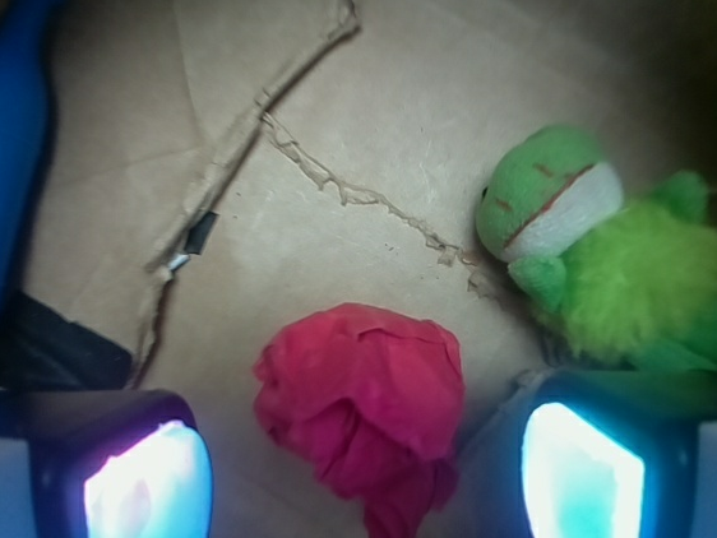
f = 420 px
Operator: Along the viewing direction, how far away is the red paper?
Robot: 7.7 cm
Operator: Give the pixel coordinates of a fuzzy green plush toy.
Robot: 621,255
